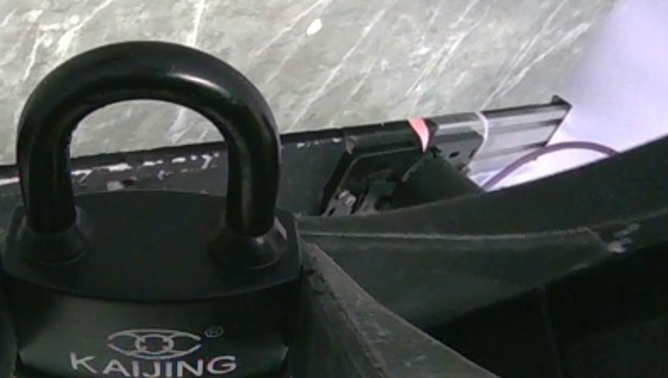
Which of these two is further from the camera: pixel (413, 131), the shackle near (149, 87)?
Pixel (413, 131)
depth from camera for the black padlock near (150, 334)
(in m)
0.117 meters
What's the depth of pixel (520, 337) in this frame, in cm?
19.5 centimeters
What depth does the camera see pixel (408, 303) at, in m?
0.188 meters
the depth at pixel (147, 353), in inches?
4.7 inches
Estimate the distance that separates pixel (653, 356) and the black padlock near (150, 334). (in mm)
118 millimeters
